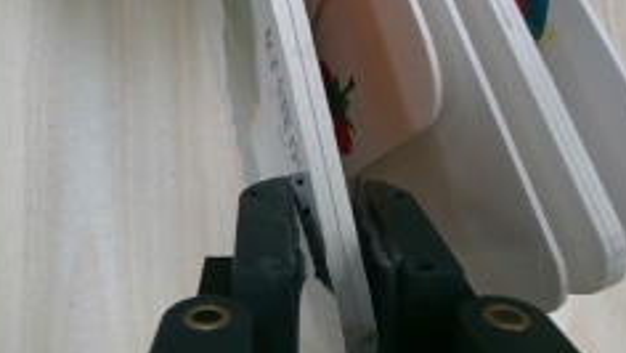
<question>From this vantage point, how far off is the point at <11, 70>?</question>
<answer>~20.7 cm</answer>
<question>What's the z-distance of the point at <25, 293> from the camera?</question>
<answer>~19.5 cm</answer>
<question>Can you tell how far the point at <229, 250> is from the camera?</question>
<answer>~20.8 cm</answer>
